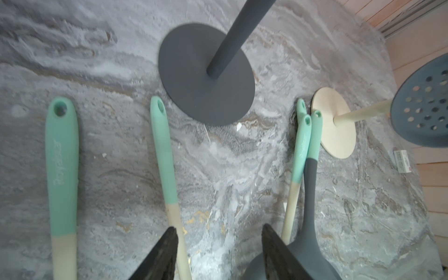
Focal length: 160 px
What's the offset between my fingertips and the mint handle, per axis of my own frame (cm)?
=> 6 centimeters left, 1 centimeter up and 8 centimeters forward.
Tell me how much farther the gripper must advance to line up with the cream skimmer. Report lengths in cm.
=> 5 centimeters along the approach axis.
fingers -> the grey rack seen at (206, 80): lateral, vertical, depth (cm)?
=> 2 centimeters left, 6 centimeters up and 16 centimeters forward to reach the grey rack.
Please report the left/right offset of the cream skimmer from the gripper. Report lengths in cm.
=> My estimate is 5 centimeters left.
